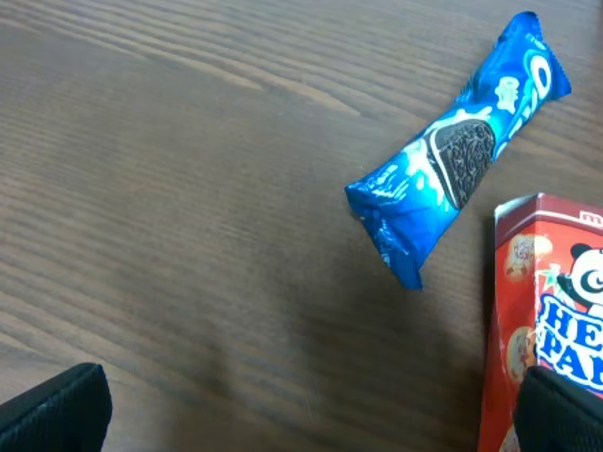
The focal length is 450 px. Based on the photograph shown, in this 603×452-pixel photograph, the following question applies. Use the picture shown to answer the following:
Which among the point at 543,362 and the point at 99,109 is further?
the point at 99,109

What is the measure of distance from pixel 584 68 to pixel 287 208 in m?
0.250

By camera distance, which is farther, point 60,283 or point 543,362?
point 60,283

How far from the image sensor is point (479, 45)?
318 millimetres

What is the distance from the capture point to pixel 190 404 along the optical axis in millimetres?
172

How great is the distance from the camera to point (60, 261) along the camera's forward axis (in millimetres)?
200

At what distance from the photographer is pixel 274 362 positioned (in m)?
0.183

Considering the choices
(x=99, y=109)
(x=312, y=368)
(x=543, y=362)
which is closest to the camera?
(x=543, y=362)

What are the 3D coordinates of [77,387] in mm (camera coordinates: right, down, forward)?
(-42, 30, 83)

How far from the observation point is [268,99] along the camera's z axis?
26.9 cm

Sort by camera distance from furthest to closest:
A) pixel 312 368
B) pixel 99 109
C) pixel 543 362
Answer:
pixel 99 109 > pixel 312 368 > pixel 543 362

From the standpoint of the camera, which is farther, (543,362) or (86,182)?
(86,182)

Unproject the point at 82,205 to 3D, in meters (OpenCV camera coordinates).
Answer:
(-0.107, -0.010, 0.218)

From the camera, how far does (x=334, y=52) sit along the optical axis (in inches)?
11.80

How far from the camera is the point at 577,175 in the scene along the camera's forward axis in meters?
0.256

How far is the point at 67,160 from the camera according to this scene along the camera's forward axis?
0.232 m

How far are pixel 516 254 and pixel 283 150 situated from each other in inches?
5.12

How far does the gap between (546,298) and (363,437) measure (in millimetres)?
86

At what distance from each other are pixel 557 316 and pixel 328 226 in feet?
0.353

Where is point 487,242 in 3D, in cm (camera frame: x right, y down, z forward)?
(9.5, 0.8, 22.5)

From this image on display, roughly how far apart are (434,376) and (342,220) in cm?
8.5

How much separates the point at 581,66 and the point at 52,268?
14.19 inches

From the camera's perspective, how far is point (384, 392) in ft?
0.590
